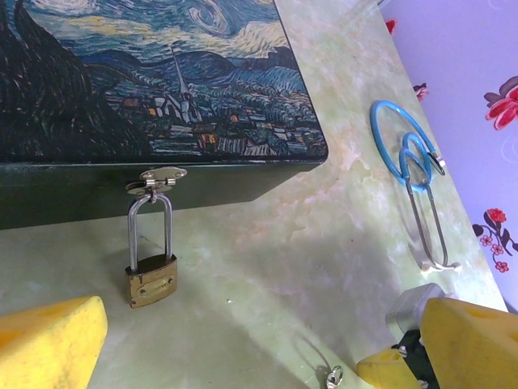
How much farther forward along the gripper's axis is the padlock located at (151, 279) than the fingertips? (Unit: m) 0.067 m forward.
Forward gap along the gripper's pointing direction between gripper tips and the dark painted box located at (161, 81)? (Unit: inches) Something like 3.9 in.
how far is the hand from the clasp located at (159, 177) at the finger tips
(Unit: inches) Looks like 3.3 in.
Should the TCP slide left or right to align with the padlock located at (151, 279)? Left, as far as I can tell.
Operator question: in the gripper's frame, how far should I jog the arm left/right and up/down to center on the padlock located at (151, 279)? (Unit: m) To center the padlock located at (151, 279) on the tool axis, the gripper moves 0.065 m to the left and 0.061 m down.
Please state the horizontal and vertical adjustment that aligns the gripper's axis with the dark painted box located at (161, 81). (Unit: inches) Go 2.1 in to the left and 1.7 in up.
